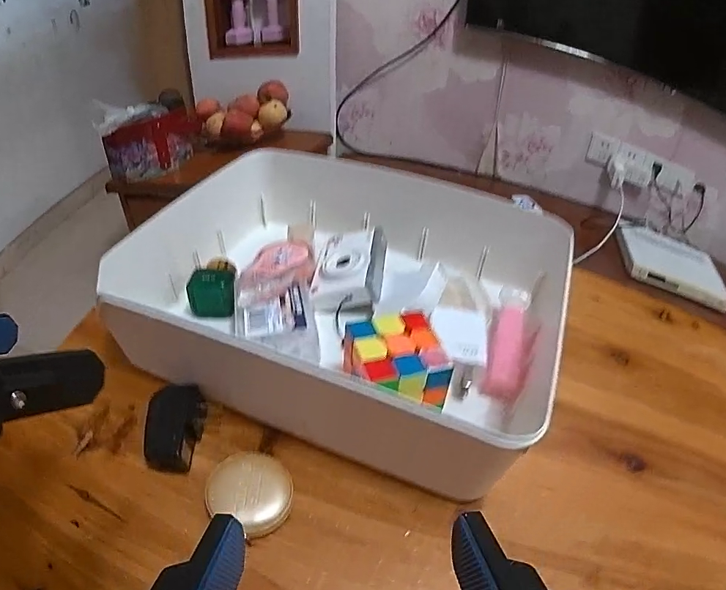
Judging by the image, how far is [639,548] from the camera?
22.1 centimetres

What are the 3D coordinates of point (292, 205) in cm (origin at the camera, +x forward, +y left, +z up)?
(45.7, 7.0, 9.4)

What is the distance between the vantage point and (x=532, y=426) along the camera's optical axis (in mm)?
212

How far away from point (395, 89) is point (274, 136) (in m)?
0.362

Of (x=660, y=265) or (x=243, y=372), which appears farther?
(x=660, y=265)

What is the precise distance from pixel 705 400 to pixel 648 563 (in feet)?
0.621

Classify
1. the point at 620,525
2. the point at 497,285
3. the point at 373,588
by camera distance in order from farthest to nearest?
1. the point at 497,285
2. the point at 620,525
3. the point at 373,588

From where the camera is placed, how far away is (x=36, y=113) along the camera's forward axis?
1.565 meters

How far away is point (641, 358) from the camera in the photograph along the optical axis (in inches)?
14.07

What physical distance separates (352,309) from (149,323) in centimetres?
17.0

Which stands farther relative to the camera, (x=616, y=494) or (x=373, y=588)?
(x=616, y=494)

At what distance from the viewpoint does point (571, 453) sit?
278mm

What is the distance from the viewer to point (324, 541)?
0.743 feet

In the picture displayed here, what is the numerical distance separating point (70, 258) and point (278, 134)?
42.02 inches

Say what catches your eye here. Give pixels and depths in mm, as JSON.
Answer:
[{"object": "black plug adapter", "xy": [173, 427], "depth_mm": 255}, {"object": "white box", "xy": [347, 266], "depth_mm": 368}, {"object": "pink bar", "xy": [512, 347], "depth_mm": 320}, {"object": "green box", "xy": [209, 292], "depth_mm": 345}, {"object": "colour cube", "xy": [402, 358], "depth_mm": 264}, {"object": "white bin", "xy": [490, 468], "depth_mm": 208}]

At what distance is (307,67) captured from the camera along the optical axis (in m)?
1.130

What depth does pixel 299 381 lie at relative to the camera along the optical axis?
22.7 centimetres

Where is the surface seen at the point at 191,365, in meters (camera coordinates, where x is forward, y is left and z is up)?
(0.271, 0.109, -0.042)
